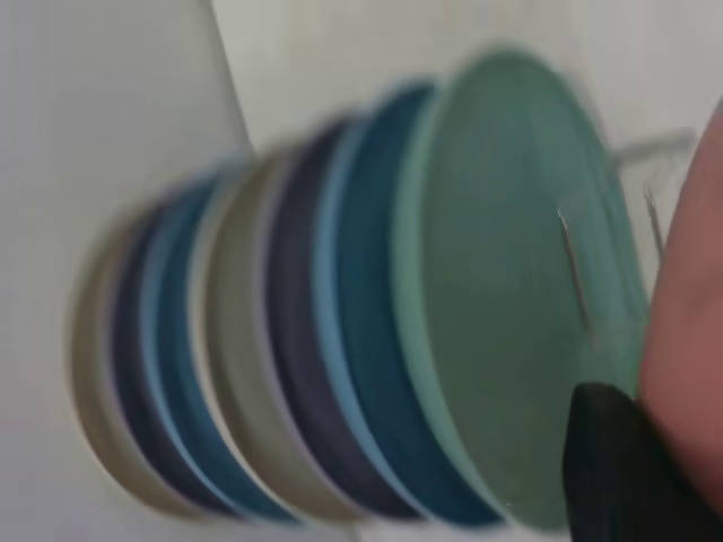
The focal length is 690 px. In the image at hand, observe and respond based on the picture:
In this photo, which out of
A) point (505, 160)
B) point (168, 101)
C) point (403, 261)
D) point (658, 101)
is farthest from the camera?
point (168, 101)

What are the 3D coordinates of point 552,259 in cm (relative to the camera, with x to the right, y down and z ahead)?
(8.6, -1.0, 32.6)

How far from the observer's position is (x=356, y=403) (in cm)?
24.6

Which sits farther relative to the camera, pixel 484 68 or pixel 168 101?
pixel 168 101

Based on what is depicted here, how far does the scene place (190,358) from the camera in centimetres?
32.5

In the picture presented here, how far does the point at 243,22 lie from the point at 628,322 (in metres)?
0.331

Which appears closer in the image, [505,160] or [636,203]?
[505,160]

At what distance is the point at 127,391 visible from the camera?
1.137 ft

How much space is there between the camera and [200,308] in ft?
0.986

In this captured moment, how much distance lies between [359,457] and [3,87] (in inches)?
11.84

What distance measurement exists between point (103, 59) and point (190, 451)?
268 millimetres

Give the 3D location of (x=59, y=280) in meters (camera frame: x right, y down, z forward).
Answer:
(-0.180, 0.001, 0.405)

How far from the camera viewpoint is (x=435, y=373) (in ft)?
0.770

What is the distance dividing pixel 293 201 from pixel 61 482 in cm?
22.8

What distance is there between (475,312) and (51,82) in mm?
309

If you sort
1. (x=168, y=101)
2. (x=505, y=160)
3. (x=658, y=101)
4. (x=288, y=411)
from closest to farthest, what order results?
(x=288, y=411) < (x=505, y=160) < (x=658, y=101) < (x=168, y=101)

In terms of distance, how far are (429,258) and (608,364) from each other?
16.4 cm

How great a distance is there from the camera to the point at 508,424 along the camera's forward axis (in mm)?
265

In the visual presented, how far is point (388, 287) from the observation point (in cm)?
25.8

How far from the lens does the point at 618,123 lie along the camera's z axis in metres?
0.374

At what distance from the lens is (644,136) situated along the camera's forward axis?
0.368 m

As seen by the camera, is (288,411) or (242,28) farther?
(242,28)

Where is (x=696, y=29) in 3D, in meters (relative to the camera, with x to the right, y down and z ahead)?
(0.161, -0.123, 0.344)
